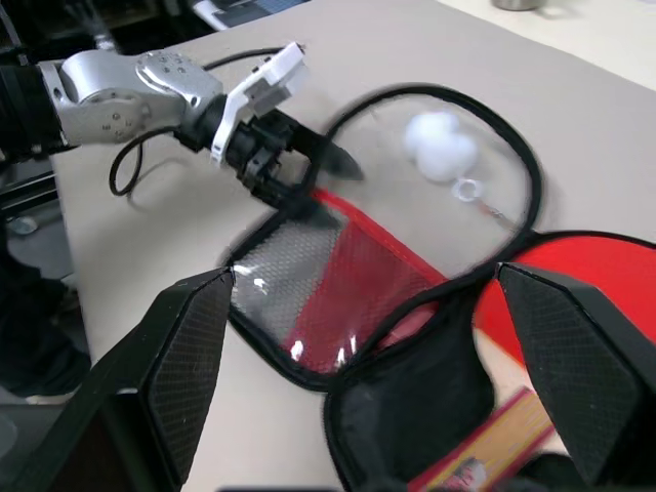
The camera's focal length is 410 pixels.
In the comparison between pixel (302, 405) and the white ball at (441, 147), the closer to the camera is pixel (302, 405).
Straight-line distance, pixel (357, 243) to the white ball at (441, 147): 12.5 cm.
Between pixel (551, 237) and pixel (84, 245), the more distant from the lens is pixel (84, 245).
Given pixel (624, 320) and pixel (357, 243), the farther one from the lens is pixel (357, 243).
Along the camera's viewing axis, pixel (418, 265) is 29.0 cm out.
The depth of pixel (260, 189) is 34.4 cm.
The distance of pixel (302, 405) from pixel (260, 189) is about 17.9 cm.
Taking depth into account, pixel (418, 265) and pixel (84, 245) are 28.9 cm apart.
